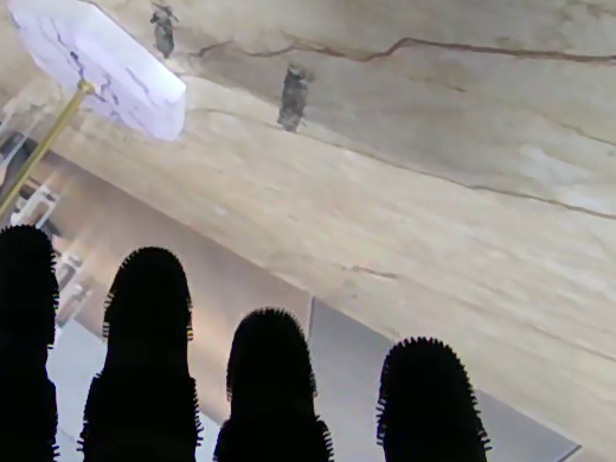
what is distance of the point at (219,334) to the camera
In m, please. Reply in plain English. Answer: The camera sees the point at (219,334) at a depth of 0.573 m.
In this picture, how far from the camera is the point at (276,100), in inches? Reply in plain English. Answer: Looking through the camera, the point at (276,100) is about 9.4 in away.
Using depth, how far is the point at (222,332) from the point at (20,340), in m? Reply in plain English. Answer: The point at (222,332) and the point at (20,340) sit about 0.465 m from each other.
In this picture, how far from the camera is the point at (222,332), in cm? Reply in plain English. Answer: The point at (222,332) has a depth from the camera of 57.2 cm.
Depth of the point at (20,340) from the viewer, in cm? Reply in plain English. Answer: The depth of the point at (20,340) is 11.3 cm.
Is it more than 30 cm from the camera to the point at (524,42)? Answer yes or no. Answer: No
